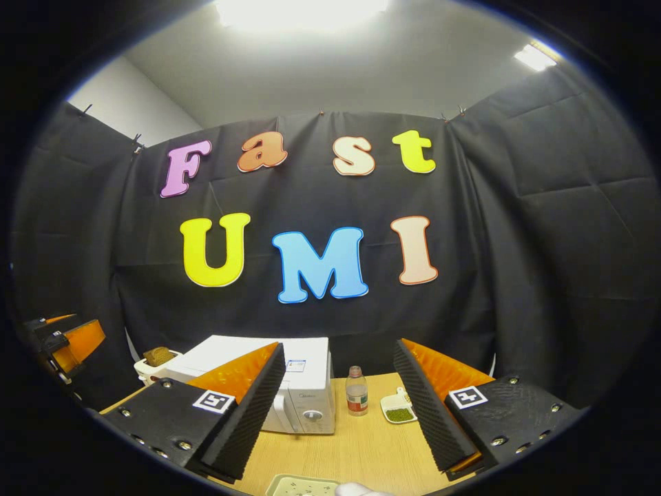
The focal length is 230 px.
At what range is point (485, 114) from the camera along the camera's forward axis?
2.241ft

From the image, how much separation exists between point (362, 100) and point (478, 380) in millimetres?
2442

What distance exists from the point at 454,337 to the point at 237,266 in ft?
3.06

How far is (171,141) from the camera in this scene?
86.5cm

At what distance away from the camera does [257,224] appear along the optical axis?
830mm

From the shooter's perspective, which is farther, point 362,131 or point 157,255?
point 362,131

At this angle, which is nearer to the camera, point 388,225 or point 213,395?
point 213,395

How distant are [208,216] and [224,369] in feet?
2.91

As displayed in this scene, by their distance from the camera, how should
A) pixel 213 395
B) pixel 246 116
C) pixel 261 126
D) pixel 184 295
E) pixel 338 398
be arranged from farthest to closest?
pixel 246 116 > pixel 261 126 > pixel 184 295 > pixel 338 398 > pixel 213 395

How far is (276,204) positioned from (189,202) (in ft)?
1.36

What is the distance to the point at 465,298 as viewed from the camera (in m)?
0.76

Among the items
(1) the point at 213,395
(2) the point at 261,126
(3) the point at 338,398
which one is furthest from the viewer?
(2) the point at 261,126

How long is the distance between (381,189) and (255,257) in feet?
1.96

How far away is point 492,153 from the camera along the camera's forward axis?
27.47 inches

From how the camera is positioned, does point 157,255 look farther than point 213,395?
Yes

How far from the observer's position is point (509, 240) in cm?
64.0

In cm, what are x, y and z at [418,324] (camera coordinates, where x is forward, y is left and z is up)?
(75.5, -33.8, -33.3)

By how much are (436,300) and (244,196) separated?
91.8cm

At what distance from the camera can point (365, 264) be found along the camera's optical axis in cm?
80.8

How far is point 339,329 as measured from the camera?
2.484 ft

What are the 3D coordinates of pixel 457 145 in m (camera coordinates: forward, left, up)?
(0.933, -0.690, 0.648)

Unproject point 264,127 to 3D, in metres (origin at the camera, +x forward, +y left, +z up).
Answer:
(0.940, 0.347, 0.704)

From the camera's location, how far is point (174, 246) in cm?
78.1
